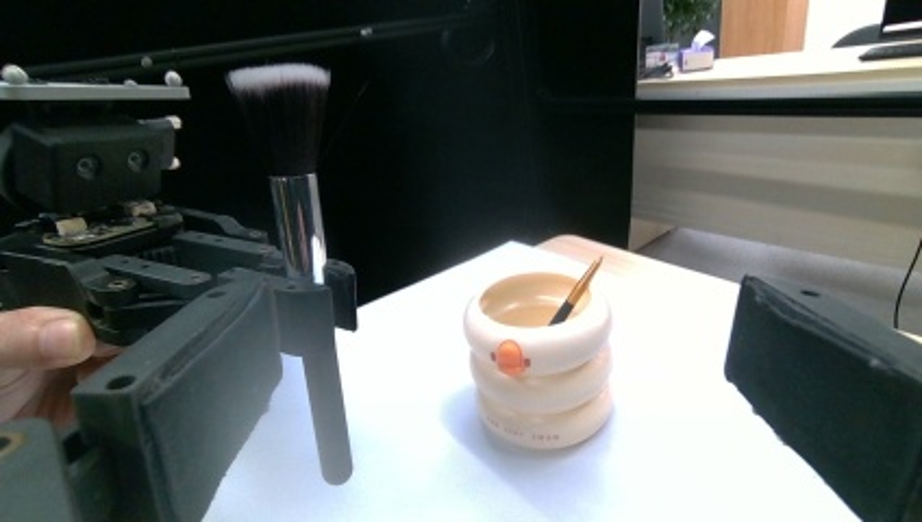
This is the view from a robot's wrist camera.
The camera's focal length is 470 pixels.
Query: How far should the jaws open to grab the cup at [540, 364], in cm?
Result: 9.5 cm.
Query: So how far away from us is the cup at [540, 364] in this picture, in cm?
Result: 29.1 cm.
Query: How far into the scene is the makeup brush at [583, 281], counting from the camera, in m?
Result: 0.329 m.
